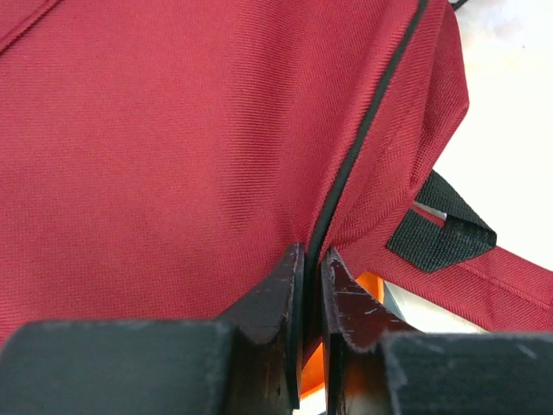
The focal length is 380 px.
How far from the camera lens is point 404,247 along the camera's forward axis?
0.187 meters

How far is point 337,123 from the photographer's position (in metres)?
0.139

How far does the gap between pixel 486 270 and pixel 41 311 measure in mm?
194

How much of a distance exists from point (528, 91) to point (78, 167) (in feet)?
0.796

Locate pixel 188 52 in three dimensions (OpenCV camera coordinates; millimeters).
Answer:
(-35, -62, 156)

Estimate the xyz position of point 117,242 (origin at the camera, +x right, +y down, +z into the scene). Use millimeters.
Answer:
(-59, 13, 147)

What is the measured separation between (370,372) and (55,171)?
14.8cm

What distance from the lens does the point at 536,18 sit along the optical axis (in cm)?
22.2

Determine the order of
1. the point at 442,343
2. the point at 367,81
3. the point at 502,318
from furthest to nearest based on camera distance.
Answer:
the point at 502,318
the point at 367,81
the point at 442,343

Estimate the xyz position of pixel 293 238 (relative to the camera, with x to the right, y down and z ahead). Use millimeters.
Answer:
(7, 12, 144)

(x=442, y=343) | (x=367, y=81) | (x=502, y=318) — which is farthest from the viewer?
(x=502, y=318)

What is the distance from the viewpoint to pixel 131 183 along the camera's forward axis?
0.149 metres

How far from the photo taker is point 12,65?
0.520 ft

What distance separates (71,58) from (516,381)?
0.588 feet

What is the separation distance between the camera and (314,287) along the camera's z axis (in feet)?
0.399

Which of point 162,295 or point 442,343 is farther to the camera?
point 162,295

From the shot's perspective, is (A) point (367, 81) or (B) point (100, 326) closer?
(B) point (100, 326)

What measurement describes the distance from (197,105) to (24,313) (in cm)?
9.9

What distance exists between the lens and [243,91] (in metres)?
0.151

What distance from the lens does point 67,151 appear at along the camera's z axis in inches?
5.98

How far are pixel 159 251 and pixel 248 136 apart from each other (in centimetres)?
5.5

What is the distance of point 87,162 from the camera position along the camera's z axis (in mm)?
151
